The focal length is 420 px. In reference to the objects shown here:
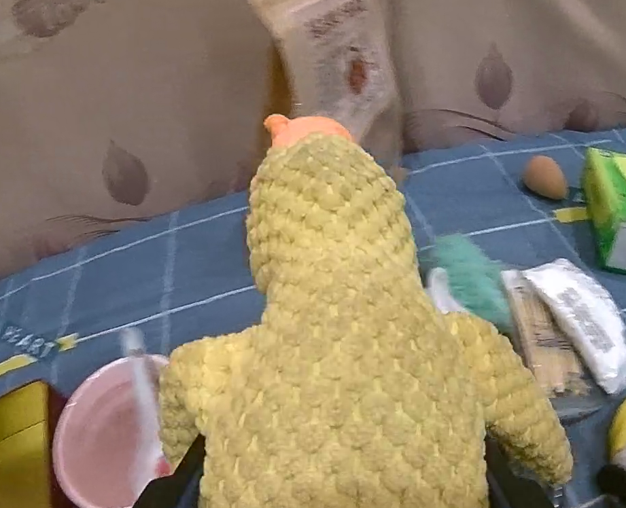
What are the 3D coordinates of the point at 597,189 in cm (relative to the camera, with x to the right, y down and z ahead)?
(26.3, -7.2, 32.5)

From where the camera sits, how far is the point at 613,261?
0.969 feet

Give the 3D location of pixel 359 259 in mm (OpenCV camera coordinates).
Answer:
(12, 1, 111)

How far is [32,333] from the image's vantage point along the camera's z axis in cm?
36.7

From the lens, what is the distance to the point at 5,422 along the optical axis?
0.266 meters

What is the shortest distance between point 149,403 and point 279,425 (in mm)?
171

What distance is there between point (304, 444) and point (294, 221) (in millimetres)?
62

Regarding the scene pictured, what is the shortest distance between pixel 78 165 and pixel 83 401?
301mm

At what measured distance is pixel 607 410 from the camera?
0.705ft

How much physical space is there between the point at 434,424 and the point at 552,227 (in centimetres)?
34.3

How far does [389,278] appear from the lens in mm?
109

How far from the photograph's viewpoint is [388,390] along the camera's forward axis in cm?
8.6

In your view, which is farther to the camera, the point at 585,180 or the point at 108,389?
the point at 585,180

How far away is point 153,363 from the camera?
22.0 centimetres

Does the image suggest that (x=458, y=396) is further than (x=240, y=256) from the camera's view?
No

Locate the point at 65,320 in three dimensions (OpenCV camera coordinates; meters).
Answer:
(-0.255, 0.057, 0.370)

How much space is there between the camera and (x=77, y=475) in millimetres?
179

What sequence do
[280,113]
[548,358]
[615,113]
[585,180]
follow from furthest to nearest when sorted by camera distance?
[615,113], [585,180], [280,113], [548,358]

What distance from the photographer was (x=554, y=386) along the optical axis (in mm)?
215

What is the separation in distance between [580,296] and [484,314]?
7.2 cm

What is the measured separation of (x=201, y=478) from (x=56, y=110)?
42.5cm

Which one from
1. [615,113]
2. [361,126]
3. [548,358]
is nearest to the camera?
[548,358]

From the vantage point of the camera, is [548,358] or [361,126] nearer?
[548,358]
